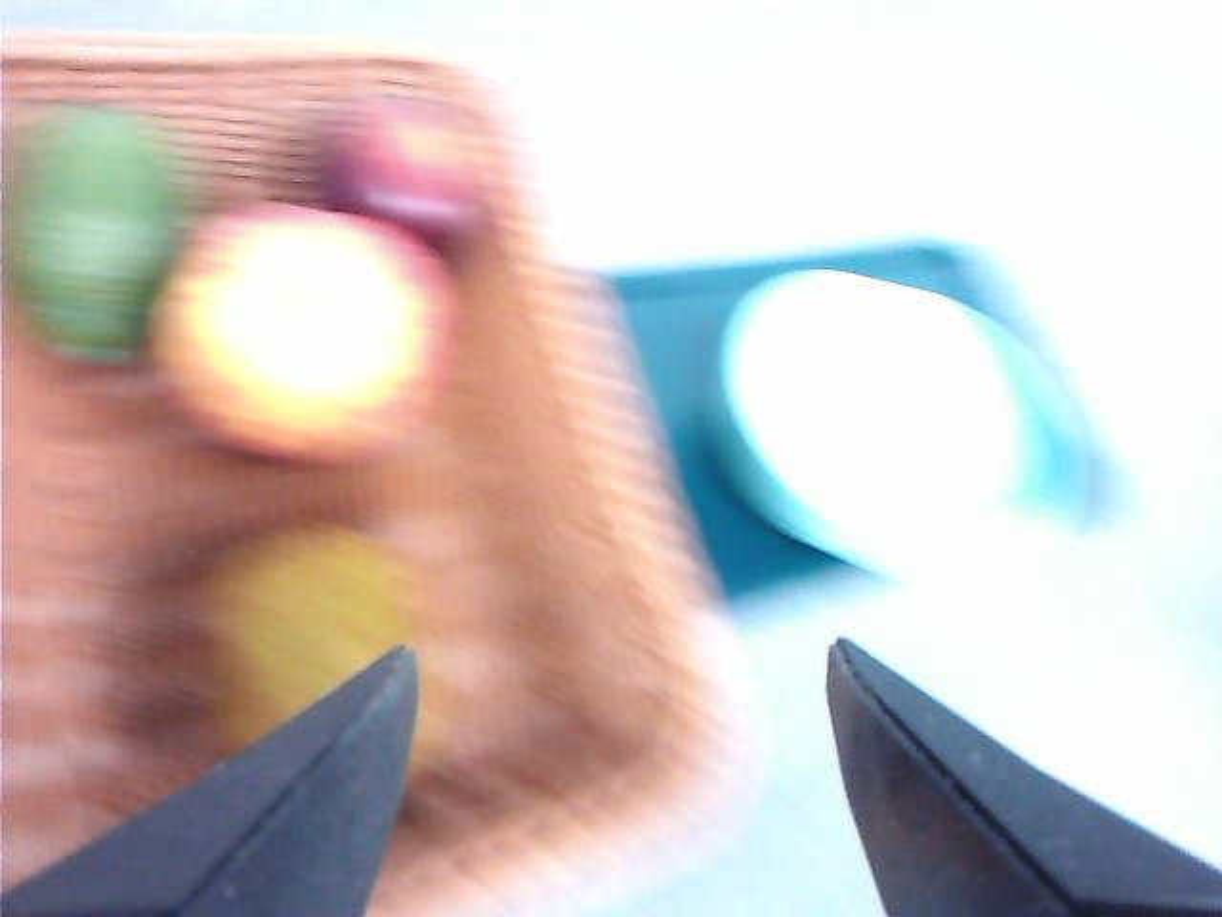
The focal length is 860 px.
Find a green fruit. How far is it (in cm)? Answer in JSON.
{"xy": [86, 230], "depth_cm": 25.0}
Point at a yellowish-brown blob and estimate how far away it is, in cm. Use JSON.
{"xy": [308, 612], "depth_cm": 22.5}
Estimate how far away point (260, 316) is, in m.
0.24
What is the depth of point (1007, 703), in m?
0.35
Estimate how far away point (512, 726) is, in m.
0.28
